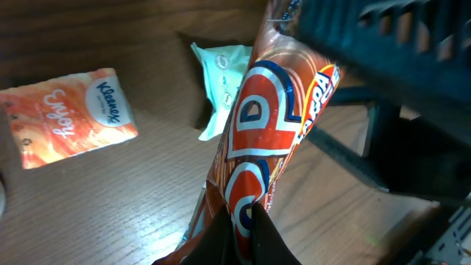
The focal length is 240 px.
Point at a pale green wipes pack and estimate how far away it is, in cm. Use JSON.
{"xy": [223, 59], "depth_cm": 19.8}
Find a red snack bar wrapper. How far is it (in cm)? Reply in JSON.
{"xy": [291, 78], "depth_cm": 7.4}
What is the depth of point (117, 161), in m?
0.198
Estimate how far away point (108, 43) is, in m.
0.191
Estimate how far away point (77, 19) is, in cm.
18.2
